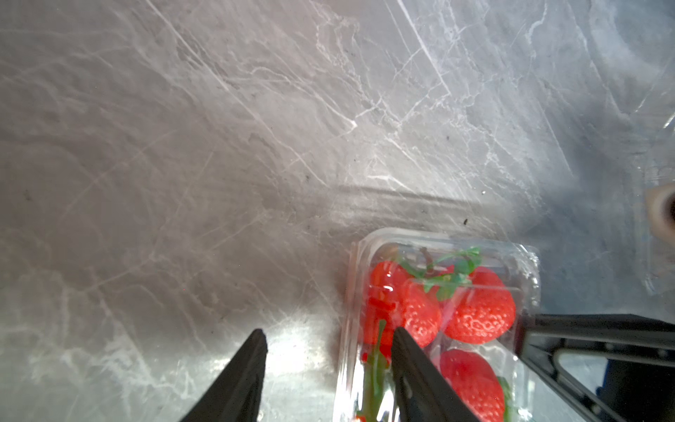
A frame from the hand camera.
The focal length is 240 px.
Query: What is the remaining forward travel for the fingers to reach the strawberry at 481,308?
Result: ~2.9 centimetres.
Query: How far should the hand move laterally to line up with the strawberry at 481,308?
Result: 8.2 centimetres to the right.
